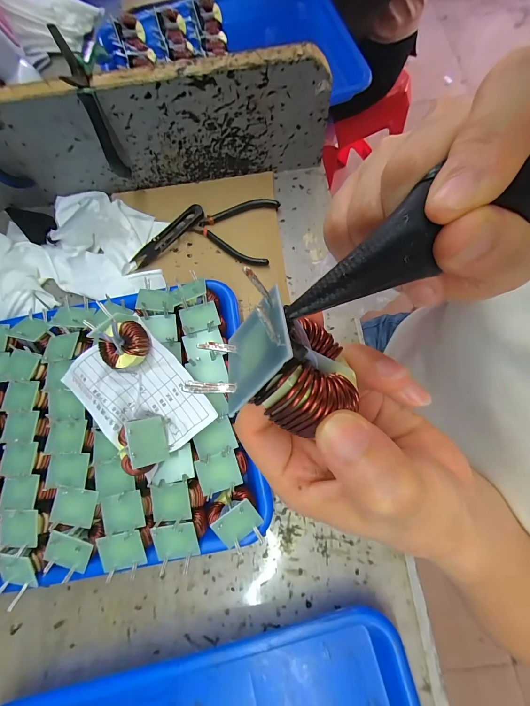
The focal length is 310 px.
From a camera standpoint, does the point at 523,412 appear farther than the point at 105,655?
No

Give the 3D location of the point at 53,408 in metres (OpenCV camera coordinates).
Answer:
(-0.191, 0.050, 0.282)

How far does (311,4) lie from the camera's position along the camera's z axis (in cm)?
43.8

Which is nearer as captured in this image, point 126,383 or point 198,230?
point 126,383

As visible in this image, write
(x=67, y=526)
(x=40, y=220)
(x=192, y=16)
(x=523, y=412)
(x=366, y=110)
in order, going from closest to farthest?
(x=523, y=412) → (x=67, y=526) → (x=40, y=220) → (x=192, y=16) → (x=366, y=110)

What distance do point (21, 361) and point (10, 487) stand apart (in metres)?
0.112

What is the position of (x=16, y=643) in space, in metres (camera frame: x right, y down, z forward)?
(-0.218, 0.255, 0.273)

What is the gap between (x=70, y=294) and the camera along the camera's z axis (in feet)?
1.193

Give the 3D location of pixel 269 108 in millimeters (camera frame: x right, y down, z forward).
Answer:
(5, -250, 319)

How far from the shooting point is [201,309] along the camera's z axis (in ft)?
0.996

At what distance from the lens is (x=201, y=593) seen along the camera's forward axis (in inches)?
10.80

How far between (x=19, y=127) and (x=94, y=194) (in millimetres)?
92

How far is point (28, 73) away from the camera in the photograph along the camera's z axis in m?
0.406

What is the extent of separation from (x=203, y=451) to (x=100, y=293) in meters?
0.224

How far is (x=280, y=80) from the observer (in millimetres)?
294

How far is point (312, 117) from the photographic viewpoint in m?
0.334

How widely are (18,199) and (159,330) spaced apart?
285 mm

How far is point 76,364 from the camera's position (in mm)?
276

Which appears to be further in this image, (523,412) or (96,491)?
(96,491)

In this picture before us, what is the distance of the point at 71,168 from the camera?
35.6cm

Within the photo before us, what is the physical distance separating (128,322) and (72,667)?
299 millimetres

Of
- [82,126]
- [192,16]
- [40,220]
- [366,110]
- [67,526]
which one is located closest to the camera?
[67,526]

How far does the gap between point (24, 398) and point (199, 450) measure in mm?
171
